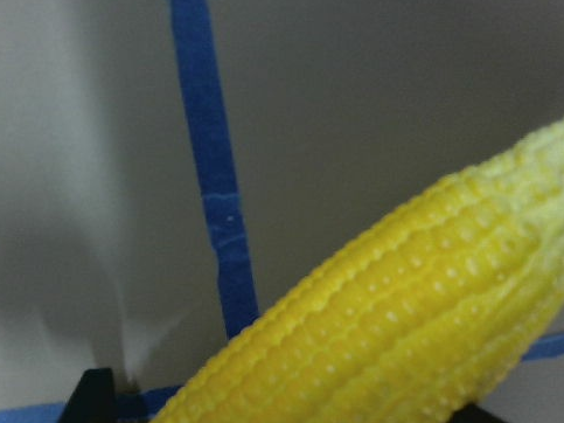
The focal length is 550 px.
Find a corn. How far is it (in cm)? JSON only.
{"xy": [410, 324], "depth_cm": 11.8}
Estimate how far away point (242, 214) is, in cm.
15.6
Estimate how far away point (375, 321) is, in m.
0.120
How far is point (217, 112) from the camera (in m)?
0.147
